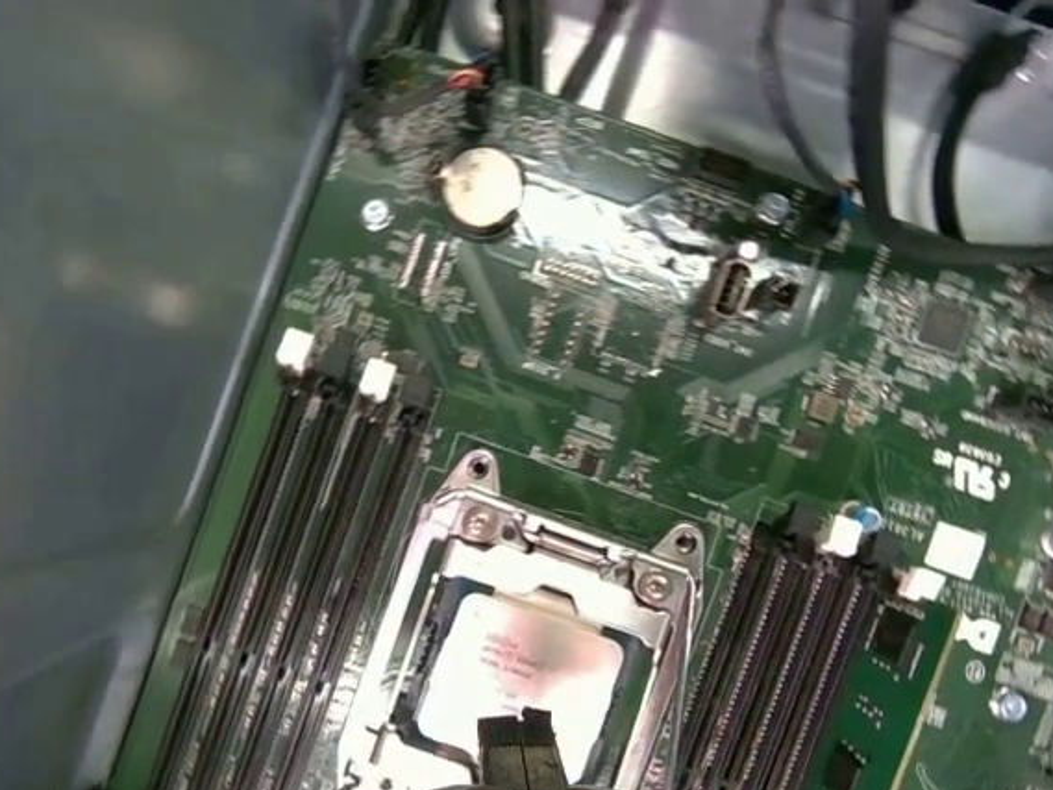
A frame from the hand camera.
object width the round coin battery located at [482, 182] = 2 centimeters
distance camera to the motherboard located at [626, 315] = 19 centimeters
the motherboard located at [626, 315] distance from the round coin battery located at [482, 182] = 5 centimeters
